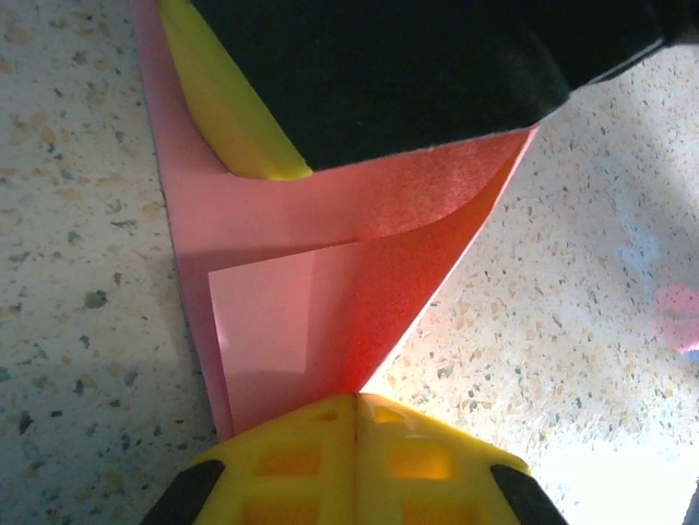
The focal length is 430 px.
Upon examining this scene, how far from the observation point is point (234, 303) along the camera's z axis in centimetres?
9.1

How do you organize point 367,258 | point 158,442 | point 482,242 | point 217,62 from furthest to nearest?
point 482,242 > point 367,258 > point 158,442 > point 217,62

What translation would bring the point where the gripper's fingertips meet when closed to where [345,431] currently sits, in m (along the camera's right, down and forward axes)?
(-0.002, -0.005, -0.020)

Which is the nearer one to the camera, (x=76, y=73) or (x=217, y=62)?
(x=217, y=62)

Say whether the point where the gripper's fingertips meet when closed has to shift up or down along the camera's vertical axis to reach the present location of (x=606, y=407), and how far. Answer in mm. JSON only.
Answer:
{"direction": "down", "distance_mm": 21}

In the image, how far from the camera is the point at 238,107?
0.210ft

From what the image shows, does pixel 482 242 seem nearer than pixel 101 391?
No

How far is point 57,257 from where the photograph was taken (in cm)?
7.7

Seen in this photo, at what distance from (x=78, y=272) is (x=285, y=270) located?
4.1cm

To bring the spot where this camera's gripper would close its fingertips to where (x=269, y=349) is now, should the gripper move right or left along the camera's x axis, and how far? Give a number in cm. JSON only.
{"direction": "left", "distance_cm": 1.9}

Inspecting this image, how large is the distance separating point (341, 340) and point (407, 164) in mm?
55

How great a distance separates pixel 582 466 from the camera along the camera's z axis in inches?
5.79

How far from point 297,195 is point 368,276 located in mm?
28

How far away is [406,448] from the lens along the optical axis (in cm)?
7.0

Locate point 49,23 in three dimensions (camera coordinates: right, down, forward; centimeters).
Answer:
(-5.8, -4.6, 8.2)

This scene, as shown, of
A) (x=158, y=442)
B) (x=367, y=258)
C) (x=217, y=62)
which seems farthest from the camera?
(x=367, y=258)

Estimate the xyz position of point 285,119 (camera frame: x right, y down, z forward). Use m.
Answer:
(-0.009, -0.021, 0.062)

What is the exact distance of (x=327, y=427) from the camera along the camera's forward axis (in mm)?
74

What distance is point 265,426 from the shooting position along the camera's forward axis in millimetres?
75

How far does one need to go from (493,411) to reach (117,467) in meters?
0.101

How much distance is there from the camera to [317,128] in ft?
0.200

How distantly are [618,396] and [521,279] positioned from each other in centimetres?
6.9

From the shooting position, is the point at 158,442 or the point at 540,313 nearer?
the point at 158,442

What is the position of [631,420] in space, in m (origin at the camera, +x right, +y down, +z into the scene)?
(0.112, 0.063, 0.167)

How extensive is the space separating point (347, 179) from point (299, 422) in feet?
0.207

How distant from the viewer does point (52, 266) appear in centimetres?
7.7

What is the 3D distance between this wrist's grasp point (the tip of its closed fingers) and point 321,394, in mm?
10
